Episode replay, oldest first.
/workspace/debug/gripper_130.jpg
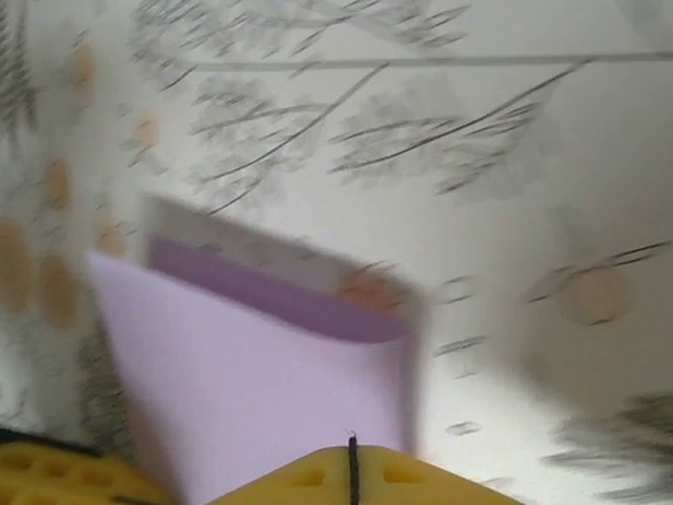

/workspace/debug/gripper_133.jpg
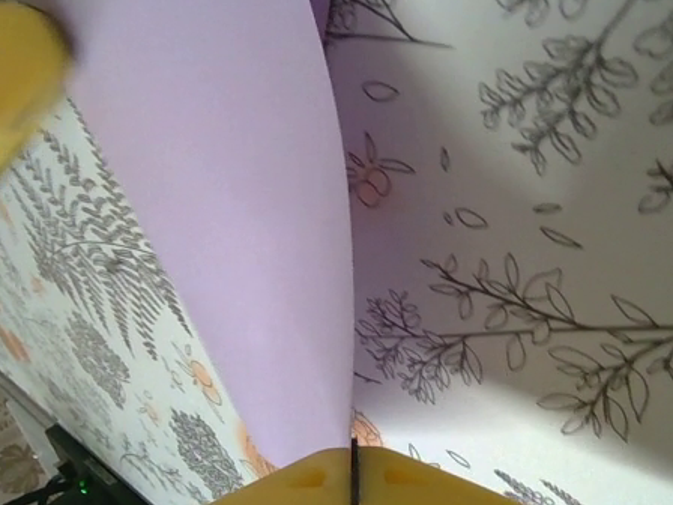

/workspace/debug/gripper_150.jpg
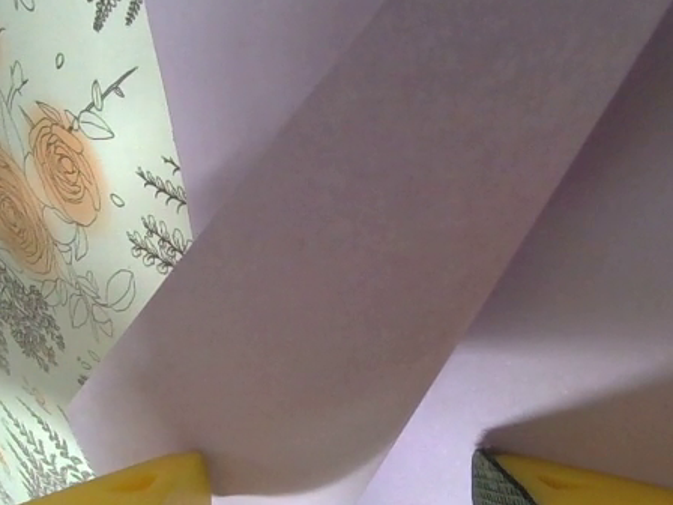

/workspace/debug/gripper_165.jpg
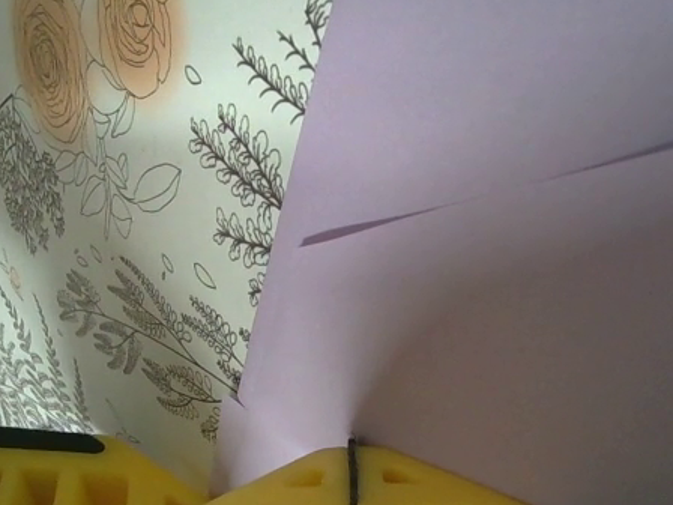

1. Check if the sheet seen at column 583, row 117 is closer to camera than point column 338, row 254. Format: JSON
{"estimate": true}
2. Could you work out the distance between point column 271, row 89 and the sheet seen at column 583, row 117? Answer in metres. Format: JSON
{"estimate_m": 0.047}
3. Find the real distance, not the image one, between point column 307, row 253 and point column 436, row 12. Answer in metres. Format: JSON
{"estimate_m": 0.039}
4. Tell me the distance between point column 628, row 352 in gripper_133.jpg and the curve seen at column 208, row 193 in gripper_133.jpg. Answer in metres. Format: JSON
{"estimate_m": 0.092}
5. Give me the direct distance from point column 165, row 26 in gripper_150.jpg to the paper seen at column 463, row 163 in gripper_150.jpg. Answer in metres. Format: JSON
{"estimate_m": 0.058}
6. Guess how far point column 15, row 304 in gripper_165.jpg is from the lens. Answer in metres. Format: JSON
{"estimate_m": 0.206}
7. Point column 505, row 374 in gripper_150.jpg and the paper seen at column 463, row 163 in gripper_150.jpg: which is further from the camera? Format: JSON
{"estimate": "point column 505, row 374 in gripper_150.jpg"}
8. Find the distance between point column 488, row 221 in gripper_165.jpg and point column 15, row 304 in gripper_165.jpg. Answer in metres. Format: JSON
{"estimate_m": 0.192}
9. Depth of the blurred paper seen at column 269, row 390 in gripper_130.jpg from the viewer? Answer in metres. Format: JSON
{"estimate_m": 0.150}
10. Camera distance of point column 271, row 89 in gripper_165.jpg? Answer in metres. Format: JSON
{"estimate_m": 0.087}
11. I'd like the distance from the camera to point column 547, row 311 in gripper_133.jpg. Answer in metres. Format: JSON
{"estimate_m": 0.086}
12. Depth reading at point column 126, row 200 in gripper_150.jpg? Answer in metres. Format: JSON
{"estimate_m": 0.124}
